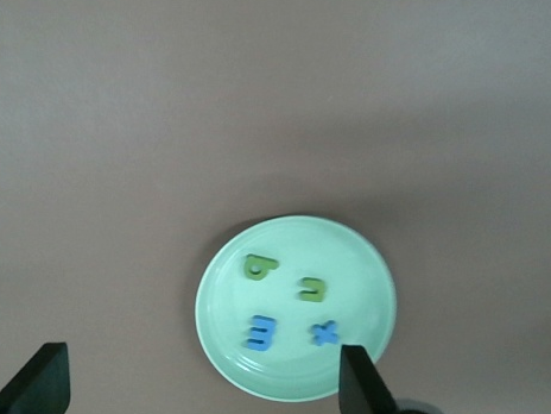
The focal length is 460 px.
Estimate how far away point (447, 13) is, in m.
0.439
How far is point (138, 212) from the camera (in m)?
0.466
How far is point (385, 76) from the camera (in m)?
0.448
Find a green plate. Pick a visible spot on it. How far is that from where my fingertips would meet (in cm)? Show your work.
Where the fingertips would meet: pixel (204, 370), depth ≈ 16.4 cm
Green plate: pixel (298, 287), depth ≈ 48.0 cm
Forward = object depth - fingertip depth = 48.0 - 16.4 = 31.6 cm
Right of the fingertips ≈ 7.9 cm
Down from the fingertips ≈ 3.2 cm
Total distance = √(forward² + right² + down²) = √(31.6² + 7.9² + 3.2²) = 32.7 cm
